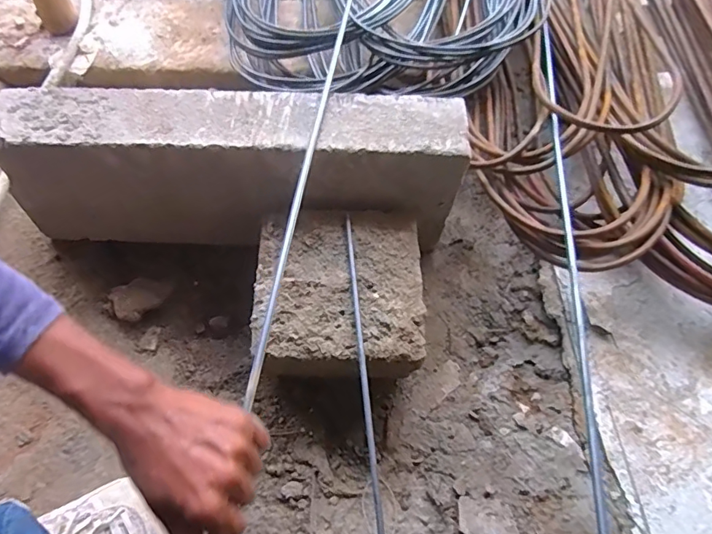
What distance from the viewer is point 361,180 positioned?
593 millimetres

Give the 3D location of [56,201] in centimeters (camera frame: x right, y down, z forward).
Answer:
(-42.5, -9.3, 62.7)

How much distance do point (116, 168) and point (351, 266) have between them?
1.041 feet

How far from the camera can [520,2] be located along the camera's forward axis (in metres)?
0.82

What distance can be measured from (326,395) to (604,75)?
0.59 metres

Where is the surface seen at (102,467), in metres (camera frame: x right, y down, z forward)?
(-0.300, 0.237, 0.522)

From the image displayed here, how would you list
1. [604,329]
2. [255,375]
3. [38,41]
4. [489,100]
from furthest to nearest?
1. [38,41]
2. [489,100]
3. [604,329]
4. [255,375]

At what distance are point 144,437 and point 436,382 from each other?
16.06 inches

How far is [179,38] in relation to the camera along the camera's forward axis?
3.048ft

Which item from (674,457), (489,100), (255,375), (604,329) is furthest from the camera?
(489,100)

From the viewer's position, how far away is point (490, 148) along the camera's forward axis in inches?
28.13

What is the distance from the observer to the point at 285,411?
61.9 centimetres

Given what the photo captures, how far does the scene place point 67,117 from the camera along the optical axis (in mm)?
554

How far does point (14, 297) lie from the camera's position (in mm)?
314

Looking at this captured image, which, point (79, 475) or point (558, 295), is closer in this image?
point (79, 475)

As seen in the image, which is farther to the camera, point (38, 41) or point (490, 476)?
point (38, 41)

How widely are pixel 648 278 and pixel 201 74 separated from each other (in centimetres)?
81.2

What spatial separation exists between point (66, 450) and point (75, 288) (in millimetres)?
233

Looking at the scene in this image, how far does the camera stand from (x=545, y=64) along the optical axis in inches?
28.83

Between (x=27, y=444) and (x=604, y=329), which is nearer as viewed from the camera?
(x=27, y=444)

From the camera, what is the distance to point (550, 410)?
2.034ft

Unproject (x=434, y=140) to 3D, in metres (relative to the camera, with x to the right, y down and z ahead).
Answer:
(0.086, -0.146, 0.578)

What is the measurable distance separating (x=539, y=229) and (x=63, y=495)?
65.1 centimetres
